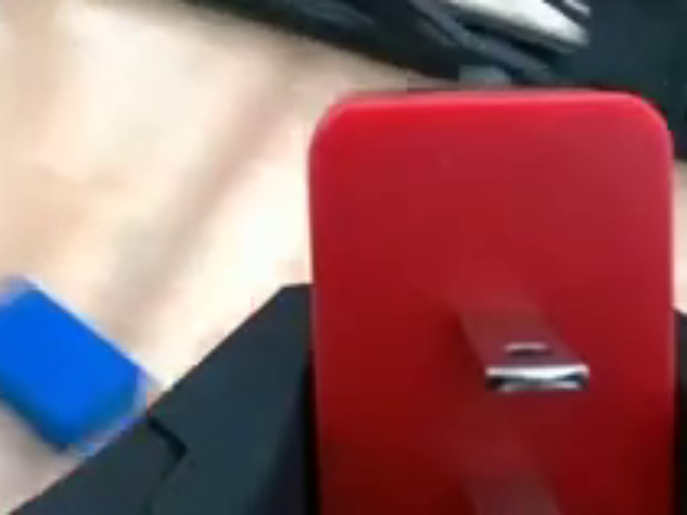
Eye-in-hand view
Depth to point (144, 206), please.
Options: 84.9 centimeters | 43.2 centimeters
43.2 centimeters

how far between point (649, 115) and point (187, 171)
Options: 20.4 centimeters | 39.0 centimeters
39.0 centimeters

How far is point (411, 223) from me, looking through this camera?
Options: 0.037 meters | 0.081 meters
0.081 meters

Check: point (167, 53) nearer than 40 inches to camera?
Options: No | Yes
Yes

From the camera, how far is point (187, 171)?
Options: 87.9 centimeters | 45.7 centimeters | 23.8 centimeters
45.7 centimeters

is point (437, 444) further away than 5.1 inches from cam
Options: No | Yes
No

